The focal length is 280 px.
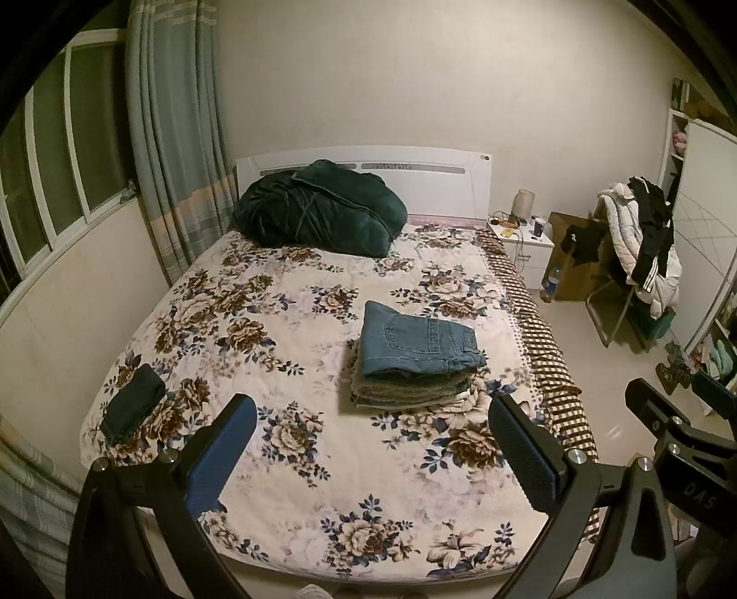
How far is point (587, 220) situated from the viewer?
5.436 ft

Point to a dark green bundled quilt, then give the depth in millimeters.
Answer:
(318, 214), 1322 millimeters

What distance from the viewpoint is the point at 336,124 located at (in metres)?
1.49

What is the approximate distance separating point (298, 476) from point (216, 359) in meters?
0.49

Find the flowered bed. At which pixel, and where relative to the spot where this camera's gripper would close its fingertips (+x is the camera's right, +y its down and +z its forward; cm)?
(286,295), offset (-33.6, -11.3, 96.7)

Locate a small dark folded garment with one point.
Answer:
[134,408]

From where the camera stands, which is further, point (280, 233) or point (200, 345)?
point (280, 233)

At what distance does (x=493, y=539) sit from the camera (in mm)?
457

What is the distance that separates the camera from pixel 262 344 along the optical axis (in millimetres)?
902

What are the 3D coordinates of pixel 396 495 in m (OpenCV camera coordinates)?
(0.061, 0.419, 0.561)

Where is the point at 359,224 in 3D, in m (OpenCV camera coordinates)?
(-0.053, -0.439, 1.328)

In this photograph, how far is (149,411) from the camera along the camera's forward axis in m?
0.67

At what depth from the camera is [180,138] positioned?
1.10 meters

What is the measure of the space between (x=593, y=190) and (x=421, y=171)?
1411mm

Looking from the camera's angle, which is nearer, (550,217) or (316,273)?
(316,273)

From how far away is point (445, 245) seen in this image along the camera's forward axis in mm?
1455

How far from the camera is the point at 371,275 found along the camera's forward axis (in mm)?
1220

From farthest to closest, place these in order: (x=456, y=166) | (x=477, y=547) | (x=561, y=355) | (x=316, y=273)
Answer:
(x=456, y=166), (x=316, y=273), (x=561, y=355), (x=477, y=547)

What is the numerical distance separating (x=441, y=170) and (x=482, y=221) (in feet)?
1.48

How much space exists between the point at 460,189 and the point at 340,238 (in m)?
0.94
